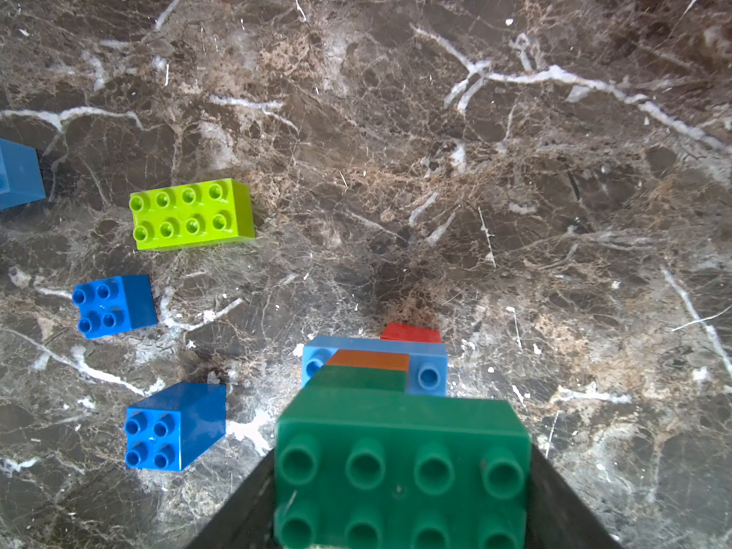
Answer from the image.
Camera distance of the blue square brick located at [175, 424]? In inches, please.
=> 6.7 inches
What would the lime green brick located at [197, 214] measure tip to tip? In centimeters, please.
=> 6.7 centimeters
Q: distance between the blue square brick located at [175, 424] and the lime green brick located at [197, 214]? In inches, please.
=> 4.3 inches
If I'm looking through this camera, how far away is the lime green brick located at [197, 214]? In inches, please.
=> 7.2 inches
